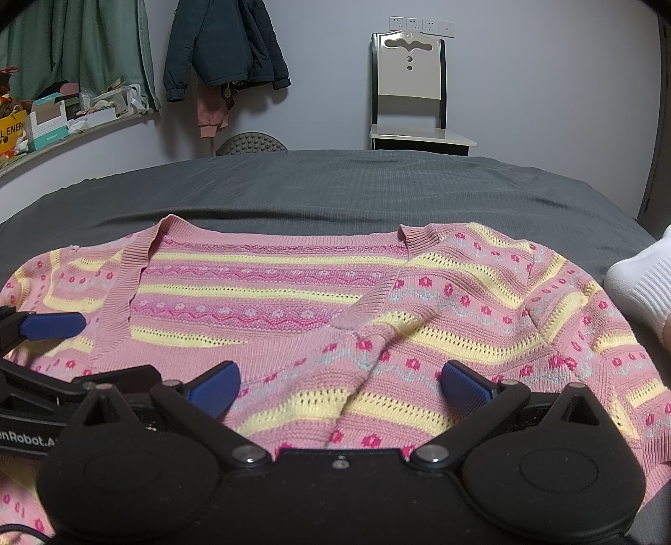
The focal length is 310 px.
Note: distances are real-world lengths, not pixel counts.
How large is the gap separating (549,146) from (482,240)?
1.844 metres

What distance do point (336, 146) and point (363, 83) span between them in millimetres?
389

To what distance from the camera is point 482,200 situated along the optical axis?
1.051ft

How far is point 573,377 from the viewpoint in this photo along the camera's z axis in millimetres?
101

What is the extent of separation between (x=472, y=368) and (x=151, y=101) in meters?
1.584

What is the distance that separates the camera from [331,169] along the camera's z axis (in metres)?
0.395

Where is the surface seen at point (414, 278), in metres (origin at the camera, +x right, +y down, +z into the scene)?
(0.038, -0.003, 0.159)

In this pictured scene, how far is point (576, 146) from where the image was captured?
136.2 cm

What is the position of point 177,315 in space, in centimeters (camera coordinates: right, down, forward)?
(-9.8, 1.8, 16.9)

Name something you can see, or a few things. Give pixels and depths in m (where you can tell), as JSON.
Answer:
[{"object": "cluttered shelf", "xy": [63, 122]}, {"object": "chair", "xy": [411, 84], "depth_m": 1.288}, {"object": "hanging jacket", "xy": [222, 42], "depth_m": 0.951}]

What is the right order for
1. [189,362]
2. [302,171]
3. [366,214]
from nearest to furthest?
1. [189,362]
2. [366,214]
3. [302,171]

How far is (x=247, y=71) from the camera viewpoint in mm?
1141

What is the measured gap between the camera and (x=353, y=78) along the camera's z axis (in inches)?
53.79

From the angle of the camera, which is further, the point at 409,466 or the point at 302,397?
the point at 302,397

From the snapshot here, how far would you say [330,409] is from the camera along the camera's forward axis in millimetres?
102

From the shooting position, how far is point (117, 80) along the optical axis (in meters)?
0.875

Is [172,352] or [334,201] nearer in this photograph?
[172,352]

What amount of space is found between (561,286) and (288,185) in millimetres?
301
